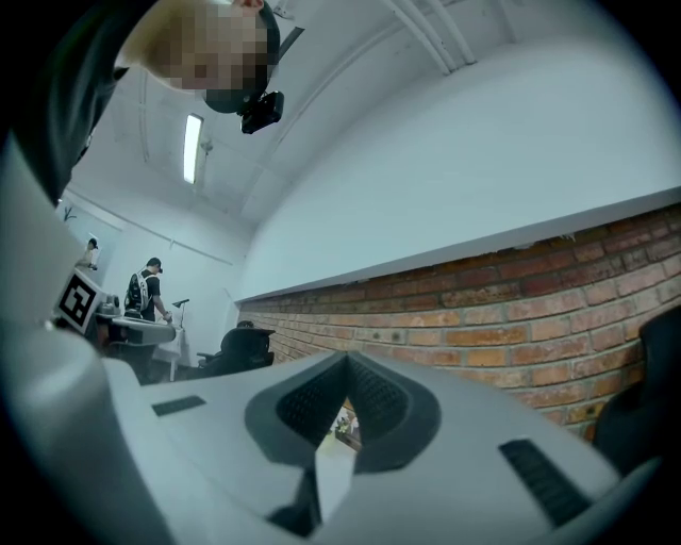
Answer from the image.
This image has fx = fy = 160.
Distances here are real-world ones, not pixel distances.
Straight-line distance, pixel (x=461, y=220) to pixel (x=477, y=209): 2.2 in.
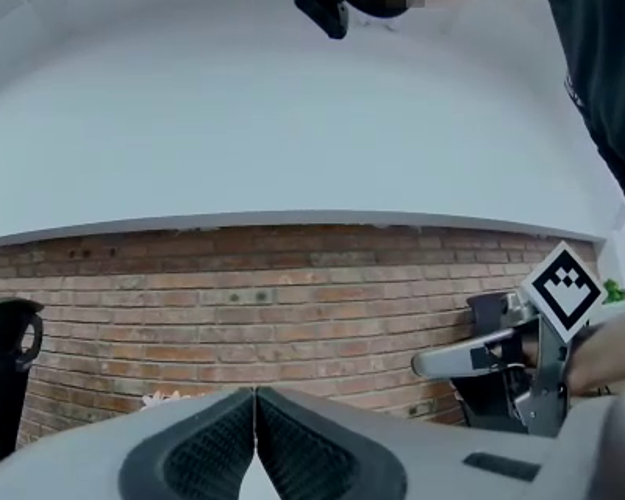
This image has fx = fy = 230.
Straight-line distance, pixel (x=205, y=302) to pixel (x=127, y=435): 27.4 in.
